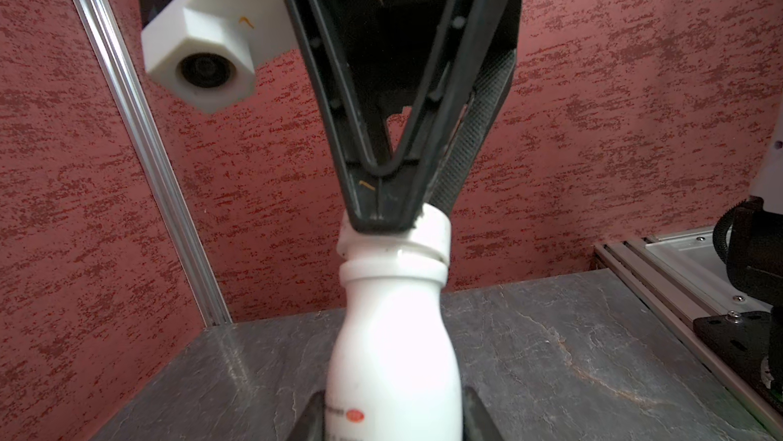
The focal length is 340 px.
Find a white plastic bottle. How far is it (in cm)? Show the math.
Position in the image: (394, 333)
Edges: (329, 360), (458, 366)
Size in the image = √((458 - 329)² + (366 - 360)²) = 129 px
Physical size ≈ 3.0 cm
Depth = focal length · physical size / size in the image = 340 · 3.0 / 129 = 7.9 cm
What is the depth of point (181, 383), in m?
0.501
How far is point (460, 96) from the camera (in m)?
0.082
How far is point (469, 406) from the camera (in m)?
0.084
